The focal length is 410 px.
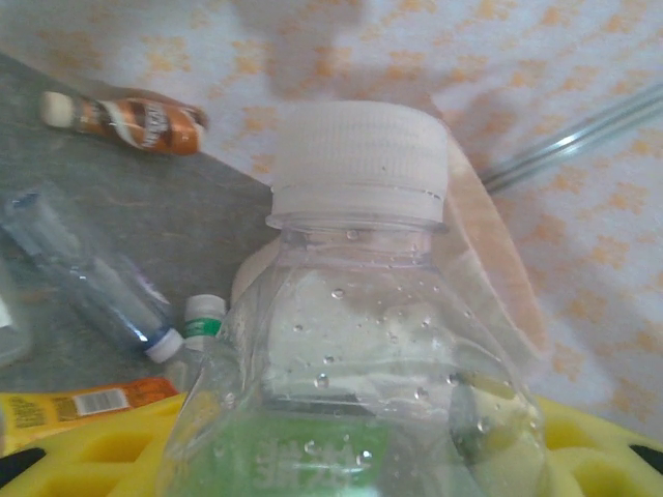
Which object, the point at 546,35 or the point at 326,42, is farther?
the point at 546,35

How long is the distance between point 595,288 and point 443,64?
16.61 inches

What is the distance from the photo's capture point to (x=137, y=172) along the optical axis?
473 mm

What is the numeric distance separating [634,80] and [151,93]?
2.286 feet

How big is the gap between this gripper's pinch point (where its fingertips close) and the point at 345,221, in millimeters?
43

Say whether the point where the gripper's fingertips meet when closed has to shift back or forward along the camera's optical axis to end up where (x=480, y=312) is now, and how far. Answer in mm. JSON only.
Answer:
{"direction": "forward", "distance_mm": 234}

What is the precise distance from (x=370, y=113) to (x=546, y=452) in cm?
6.4

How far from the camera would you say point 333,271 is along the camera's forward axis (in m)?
0.077

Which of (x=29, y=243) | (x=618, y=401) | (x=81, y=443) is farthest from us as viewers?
(x=618, y=401)

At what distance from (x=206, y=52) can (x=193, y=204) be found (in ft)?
0.597

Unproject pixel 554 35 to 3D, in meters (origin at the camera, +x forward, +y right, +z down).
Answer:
(0.517, 0.293, -0.274)

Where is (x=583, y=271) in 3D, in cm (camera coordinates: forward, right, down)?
(65.4, 41.7, 3.6)

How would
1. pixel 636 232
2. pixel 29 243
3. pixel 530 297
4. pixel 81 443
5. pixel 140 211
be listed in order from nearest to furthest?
pixel 81 443, pixel 29 243, pixel 140 211, pixel 530 297, pixel 636 232

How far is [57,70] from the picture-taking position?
17.01 inches

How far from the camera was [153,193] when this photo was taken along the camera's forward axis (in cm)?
47.9

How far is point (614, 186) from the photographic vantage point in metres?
0.657

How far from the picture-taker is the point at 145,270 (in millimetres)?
429

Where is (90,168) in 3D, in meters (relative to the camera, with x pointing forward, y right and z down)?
(0.424, -0.248, -0.085)

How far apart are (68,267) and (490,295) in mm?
346

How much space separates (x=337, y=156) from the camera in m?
0.079

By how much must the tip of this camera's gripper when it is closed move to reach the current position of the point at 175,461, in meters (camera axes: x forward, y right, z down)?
(-0.033, -0.024, -0.003)

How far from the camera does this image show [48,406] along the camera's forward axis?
0.862 ft

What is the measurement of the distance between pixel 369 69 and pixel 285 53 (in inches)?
4.37

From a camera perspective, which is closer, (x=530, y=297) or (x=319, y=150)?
(x=319, y=150)

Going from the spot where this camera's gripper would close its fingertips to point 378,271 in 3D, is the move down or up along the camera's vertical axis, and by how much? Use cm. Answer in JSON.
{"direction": "up", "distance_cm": 3.0}

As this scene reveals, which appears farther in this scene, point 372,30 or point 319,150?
point 372,30

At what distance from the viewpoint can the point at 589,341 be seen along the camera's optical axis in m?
0.625
